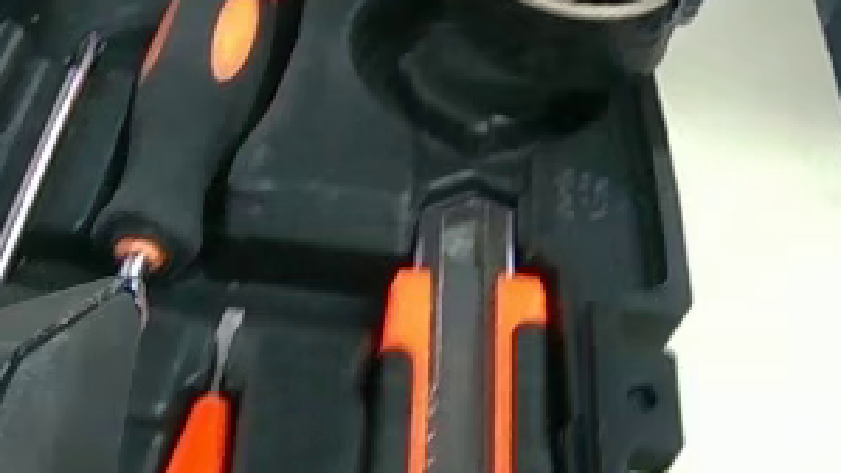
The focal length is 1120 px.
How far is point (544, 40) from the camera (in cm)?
21.4
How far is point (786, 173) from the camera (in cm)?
25.3
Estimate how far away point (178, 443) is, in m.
0.17
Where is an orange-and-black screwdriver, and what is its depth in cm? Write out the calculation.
Location: (206, 60)
Opposite edges: (133, 109), (232, 148)
Size in pixels = √((232 - 133)² + (148 - 109)²) = 106 px
Physical size ≈ 2.1 cm
Depth = focal length · physical size / size in pixels = 1120 · 2.1 / 106 = 22.2 cm
